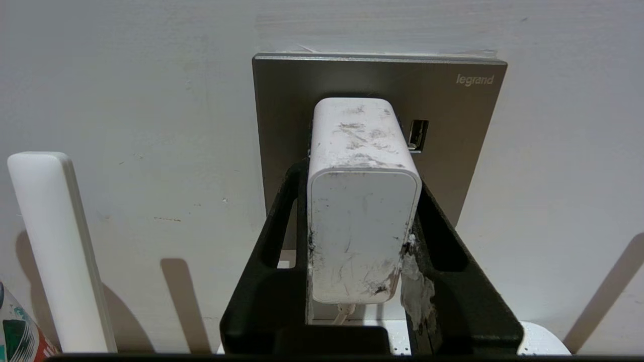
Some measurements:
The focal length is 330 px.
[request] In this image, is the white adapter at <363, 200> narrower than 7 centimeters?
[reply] Yes
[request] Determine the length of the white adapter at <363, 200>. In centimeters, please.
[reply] 7.3 centimeters
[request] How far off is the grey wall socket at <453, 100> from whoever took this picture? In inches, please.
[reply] 4.7 inches
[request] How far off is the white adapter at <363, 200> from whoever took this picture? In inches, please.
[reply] 3.6 inches
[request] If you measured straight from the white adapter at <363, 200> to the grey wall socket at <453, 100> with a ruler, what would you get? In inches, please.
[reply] 2.3 inches
